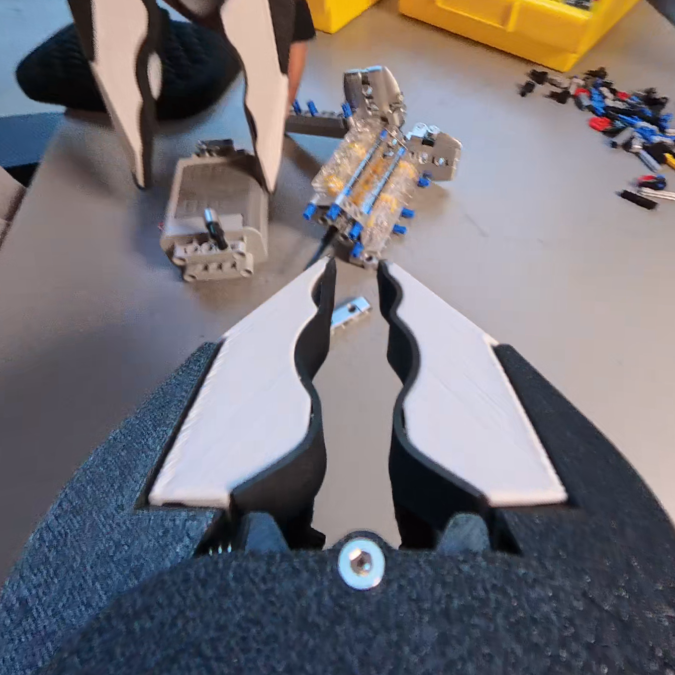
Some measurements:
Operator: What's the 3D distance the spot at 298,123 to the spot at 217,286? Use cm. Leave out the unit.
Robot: 13.4
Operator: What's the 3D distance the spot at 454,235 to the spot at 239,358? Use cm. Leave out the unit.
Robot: 20.0
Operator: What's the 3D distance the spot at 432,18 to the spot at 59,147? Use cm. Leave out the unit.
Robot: 35.4
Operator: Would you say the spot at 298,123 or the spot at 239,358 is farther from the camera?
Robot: spot at 298,123
